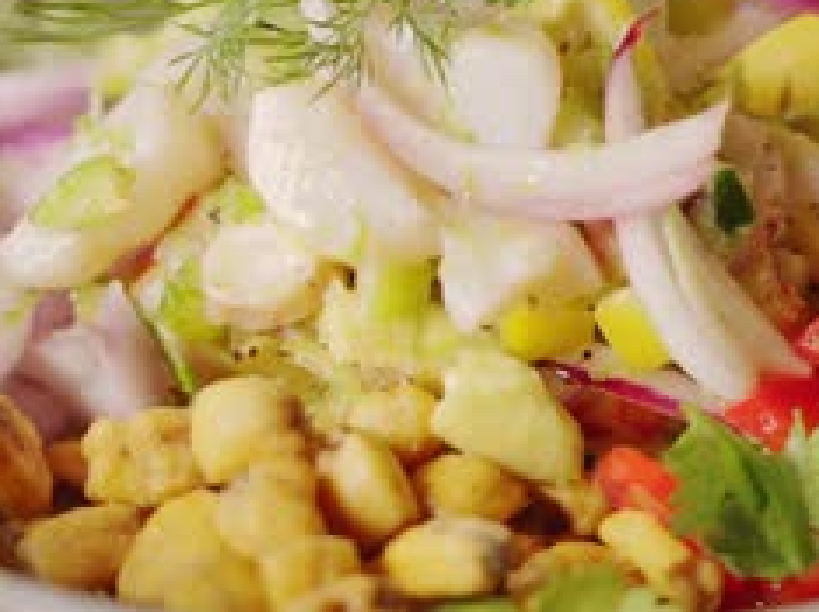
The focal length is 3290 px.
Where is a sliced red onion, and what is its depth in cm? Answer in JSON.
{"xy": [687, 278], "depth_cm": 33.0}
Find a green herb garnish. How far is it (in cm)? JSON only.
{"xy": [775, 498], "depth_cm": 31.4}
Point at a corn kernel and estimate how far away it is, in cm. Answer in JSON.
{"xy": [190, 564], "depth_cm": 31.1}
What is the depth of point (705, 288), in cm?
33.1
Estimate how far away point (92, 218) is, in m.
0.351
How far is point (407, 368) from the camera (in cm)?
33.8
